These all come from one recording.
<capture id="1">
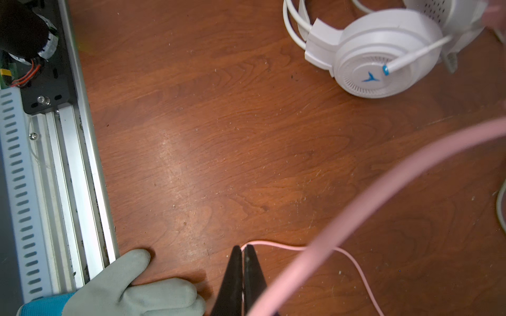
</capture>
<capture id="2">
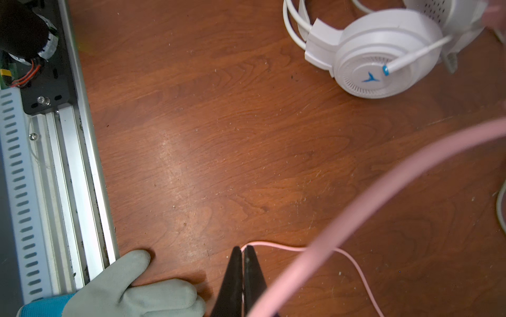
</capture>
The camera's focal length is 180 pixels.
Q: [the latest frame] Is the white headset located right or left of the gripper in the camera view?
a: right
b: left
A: a
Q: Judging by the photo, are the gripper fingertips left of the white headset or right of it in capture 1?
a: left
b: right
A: a
